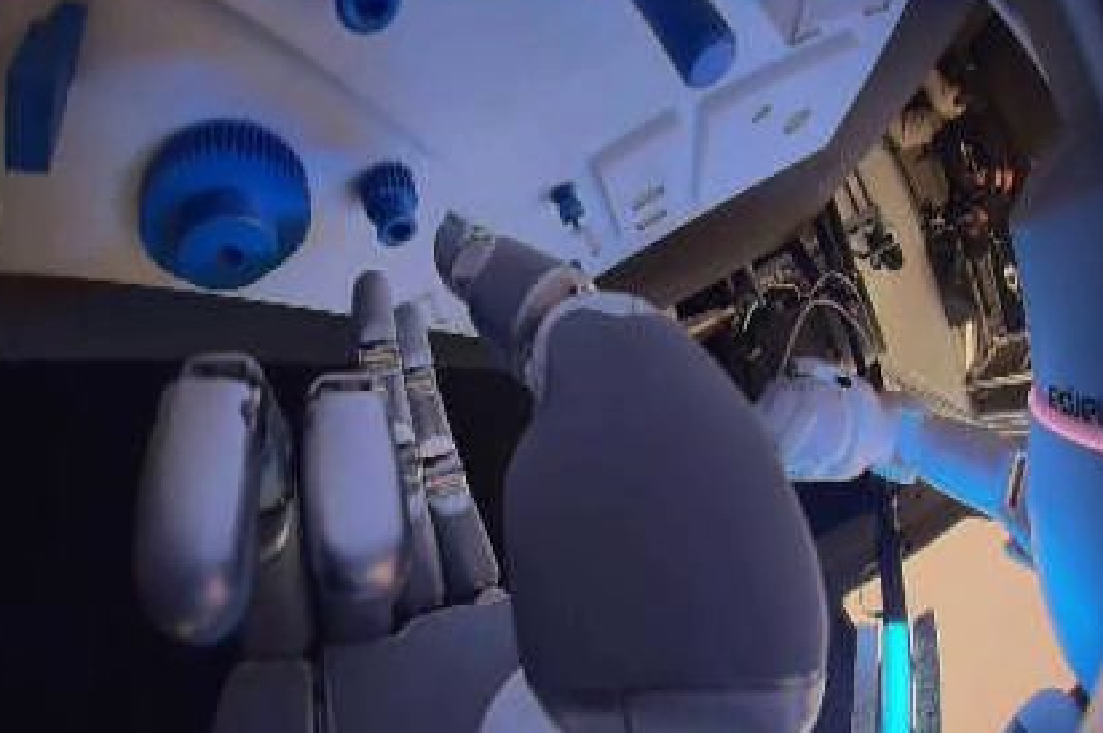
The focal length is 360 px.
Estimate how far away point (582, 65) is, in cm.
11.6
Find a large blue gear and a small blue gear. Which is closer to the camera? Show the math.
Large blue gear: at (223, 199), depth ≈ 8.6 cm
Small blue gear: at (386, 191), depth ≈ 12.8 cm
Depths: 8.6 < 12.8
Answer: large blue gear
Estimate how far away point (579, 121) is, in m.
0.146
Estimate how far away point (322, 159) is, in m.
0.111
